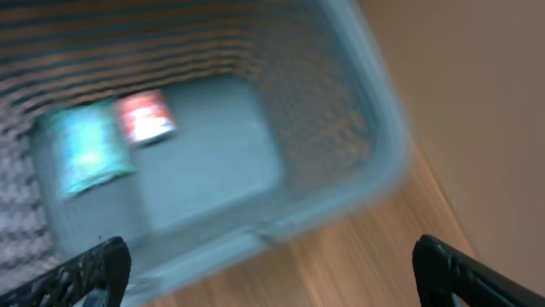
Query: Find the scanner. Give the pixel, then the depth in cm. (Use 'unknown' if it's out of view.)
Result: unknown
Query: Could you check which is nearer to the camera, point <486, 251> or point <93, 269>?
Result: point <93, 269>
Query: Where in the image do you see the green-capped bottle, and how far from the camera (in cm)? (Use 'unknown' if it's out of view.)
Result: unknown
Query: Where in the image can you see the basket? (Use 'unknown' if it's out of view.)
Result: <358, 146>
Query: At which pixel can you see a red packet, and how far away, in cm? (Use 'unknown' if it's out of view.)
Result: <146, 117>, 41 centimeters
